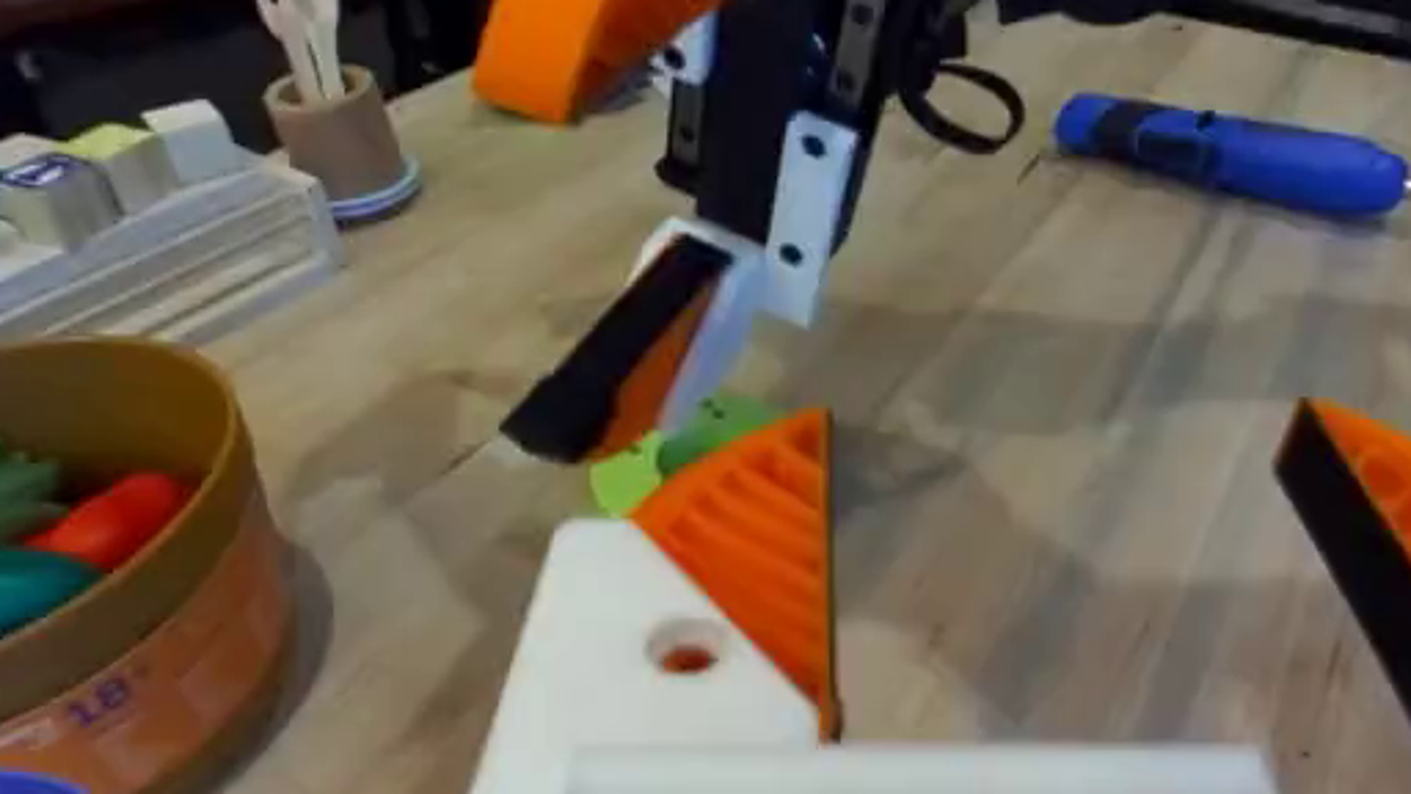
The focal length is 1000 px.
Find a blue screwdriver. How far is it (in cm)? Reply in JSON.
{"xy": [1233, 158], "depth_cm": 59.8}
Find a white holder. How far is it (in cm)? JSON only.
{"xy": [180, 249], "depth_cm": 48.0}
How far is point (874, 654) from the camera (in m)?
0.350
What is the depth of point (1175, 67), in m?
0.784
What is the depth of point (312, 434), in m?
0.433
